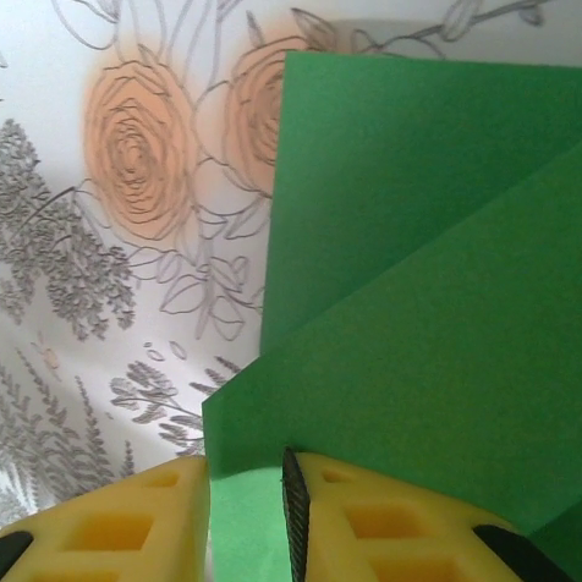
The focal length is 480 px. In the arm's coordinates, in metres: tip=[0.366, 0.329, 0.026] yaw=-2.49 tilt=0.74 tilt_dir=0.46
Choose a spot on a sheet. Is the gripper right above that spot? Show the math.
Sheet: pixel (461, 307)
Going straight down, the gripper lands at: (256, 470)
Gap right in the picture: about 0.034 m
Gap up in the picture: about 0.041 m
Picture right, in the arm's axes = (cos(yaw), sin(yaw)) = (cos(-2.49), sin(-2.49)) = (-0.795, -0.606)
Picture up, in the arm's axes = (-sin(yaw), cos(yaw)) = (0.606, -0.795)
Move = gap right * picture right + gap up * picture up = 0.034 * (-0.795, -0.606) + 0.041 * (0.606, -0.795) = (-0.002, -0.053) m
New position = tip + move = (0.366, 0.329) + (-0.002, -0.053) = (0.364, 0.276) m
Length of the move = sqrt((-0.002)^2 + (-0.053)^2) = 0.053 m
Lined up (within 0.02 m)? 0.053 >= 0.02, so no
